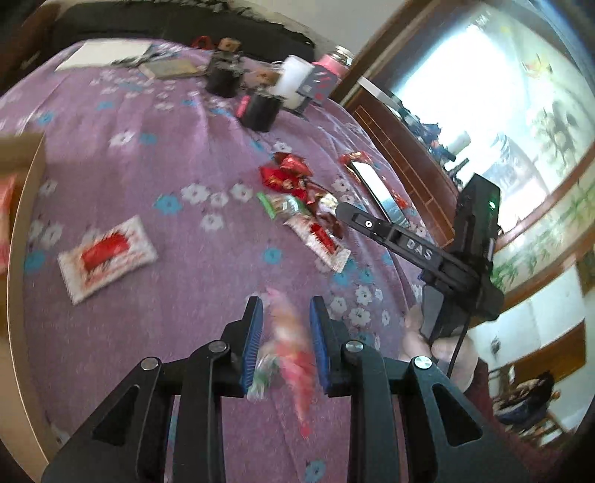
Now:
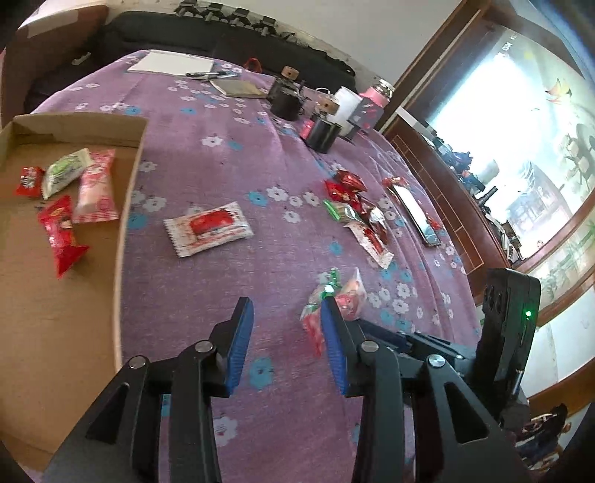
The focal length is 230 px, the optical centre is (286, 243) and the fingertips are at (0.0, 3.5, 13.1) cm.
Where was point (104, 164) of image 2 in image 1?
[2, 199]
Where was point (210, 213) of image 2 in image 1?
[102, 240]
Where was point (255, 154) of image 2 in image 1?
[173, 146]
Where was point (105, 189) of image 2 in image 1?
[0, 231]
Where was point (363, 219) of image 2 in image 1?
[310, 211]
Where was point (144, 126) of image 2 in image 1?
[39, 140]
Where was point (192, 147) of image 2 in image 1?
[99, 151]
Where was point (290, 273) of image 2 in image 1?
[207, 302]
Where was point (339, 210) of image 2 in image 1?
[276, 204]
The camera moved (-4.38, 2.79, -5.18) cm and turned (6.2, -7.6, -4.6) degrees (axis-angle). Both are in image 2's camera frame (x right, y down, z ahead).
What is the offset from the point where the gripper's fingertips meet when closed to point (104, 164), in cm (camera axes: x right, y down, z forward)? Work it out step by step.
Match in image 1: (2, 199)
Lens distortion: too large to triangulate
Depth ≈ 14.7 cm
Right of the camera ≈ -16.2 cm
Down from the camera ≈ -7.1 cm
From the fingertips = (right, down, depth) - fingertips = (-16.2, -7.1, 14.7) - (0.0, 3.5, 13.1) = (-16.2, -10.6, 1.6) cm
Would the fingertips close on that exact spot? no
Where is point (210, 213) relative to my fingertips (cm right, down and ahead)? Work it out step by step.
Match in image 1: (102, 240)
Lens distortion: too large to triangulate
Depth ≈ 18.8 cm
Right of the camera ≈ -6.5 cm
Down from the camera ≈ -2.6 cm
From the fingertips = (right, down, depth) - fingertips = (-6.5, -2.6, 18.8) - (0.0, 3.5, 13.1) = (-6.5, -6.1, 5.7) cm
Would the fingertips close on that exact spot? no
